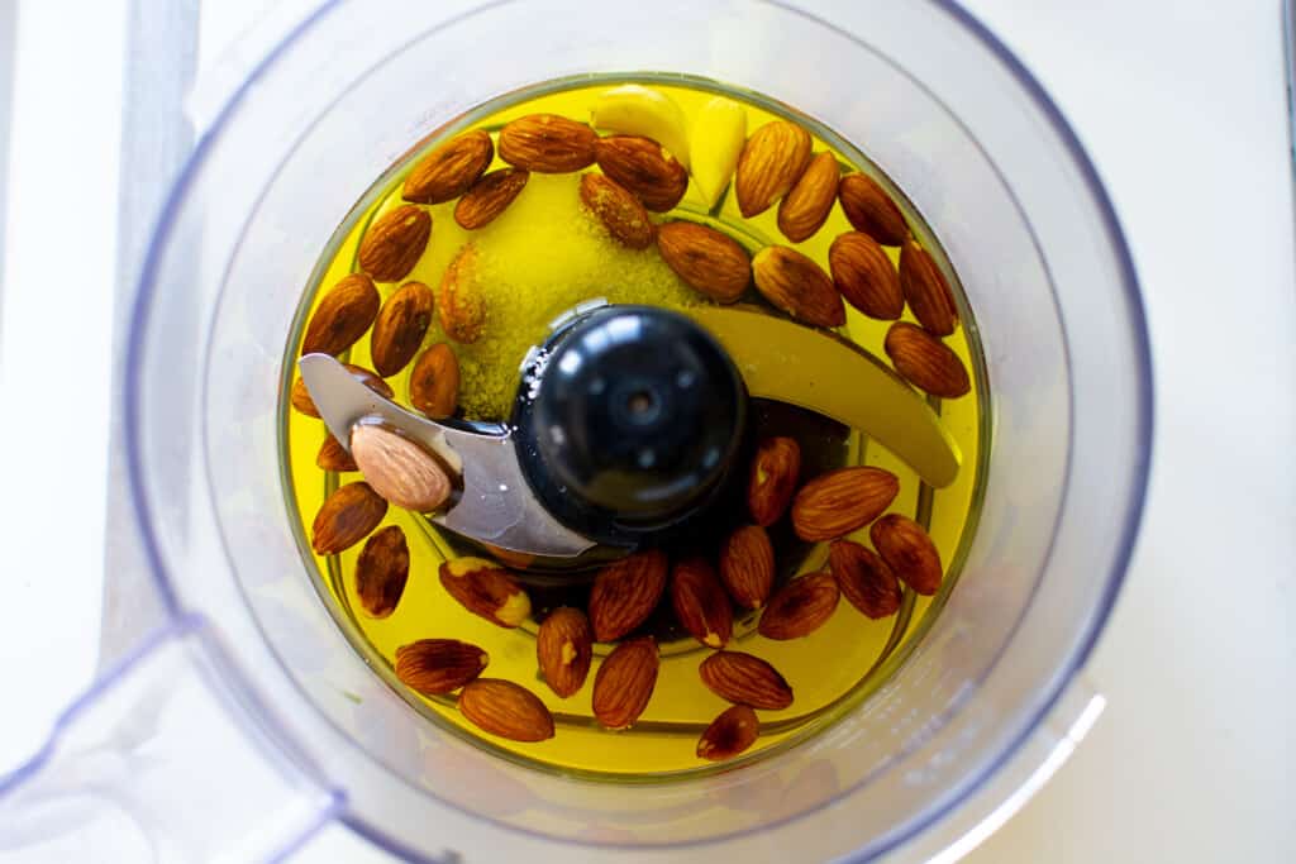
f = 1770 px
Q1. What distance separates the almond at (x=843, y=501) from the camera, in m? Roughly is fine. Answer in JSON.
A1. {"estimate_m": 0.37}

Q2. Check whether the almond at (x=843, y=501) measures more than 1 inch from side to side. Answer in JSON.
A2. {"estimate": false}

